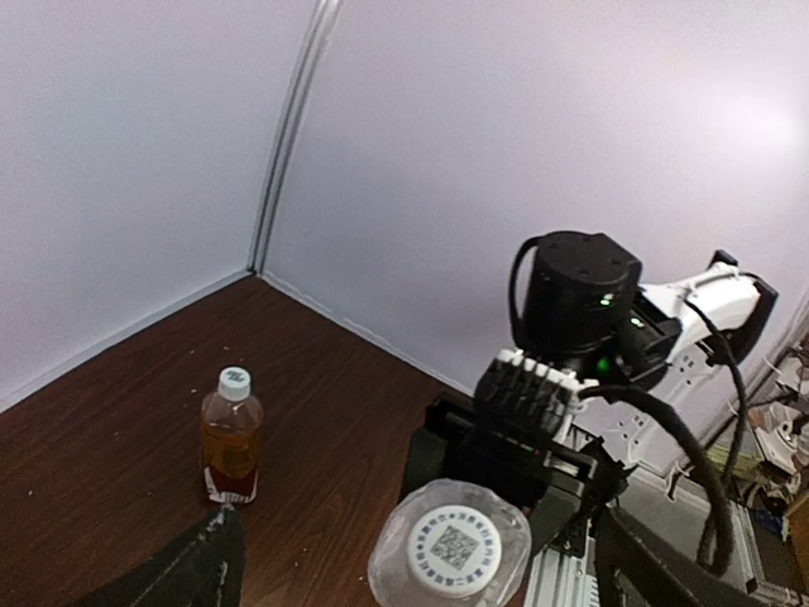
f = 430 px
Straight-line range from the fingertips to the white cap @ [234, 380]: 12.8in.
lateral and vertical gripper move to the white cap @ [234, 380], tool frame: 6.8in left / 4.7in down.
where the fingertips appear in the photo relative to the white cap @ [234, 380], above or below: Below.
